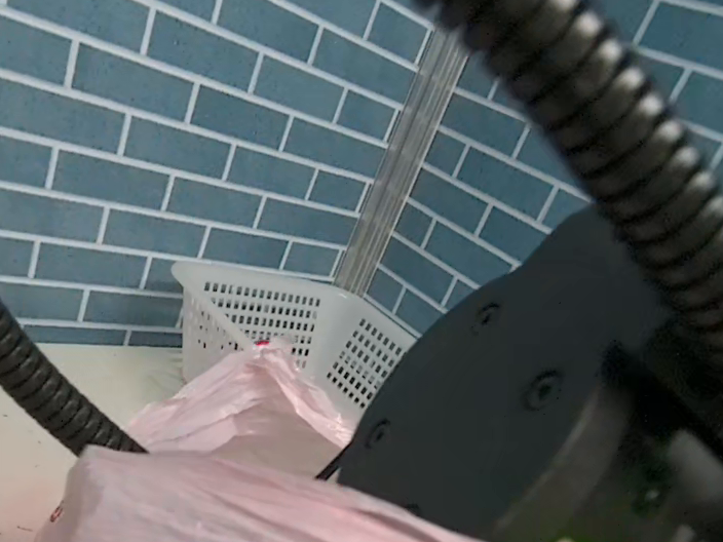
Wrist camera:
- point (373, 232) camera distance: 93 cm
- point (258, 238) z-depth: 83 cm
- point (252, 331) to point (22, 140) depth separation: 18 cm
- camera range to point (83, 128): 64 cm
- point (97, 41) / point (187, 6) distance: 9 cm
